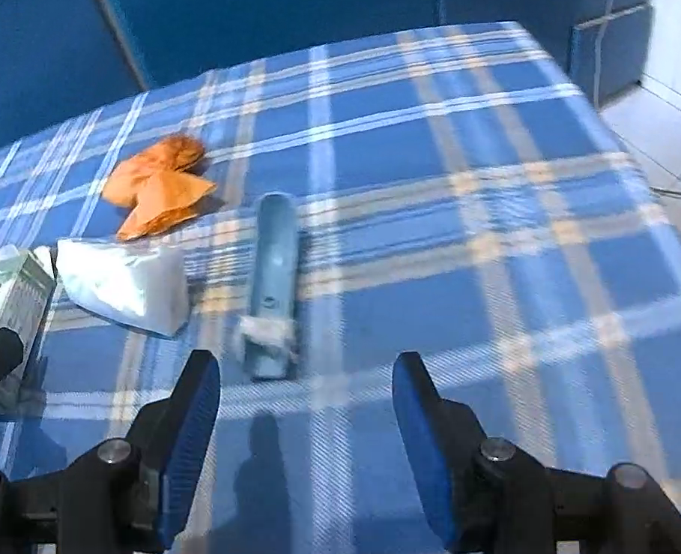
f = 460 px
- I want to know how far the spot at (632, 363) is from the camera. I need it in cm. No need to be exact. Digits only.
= 14
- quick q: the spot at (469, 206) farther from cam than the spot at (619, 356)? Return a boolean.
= True
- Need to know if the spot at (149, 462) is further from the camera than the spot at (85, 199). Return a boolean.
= False
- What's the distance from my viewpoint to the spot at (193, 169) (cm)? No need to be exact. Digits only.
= 26
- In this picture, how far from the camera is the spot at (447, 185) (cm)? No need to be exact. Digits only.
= 21
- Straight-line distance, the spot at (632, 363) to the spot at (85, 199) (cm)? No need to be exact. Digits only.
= 31
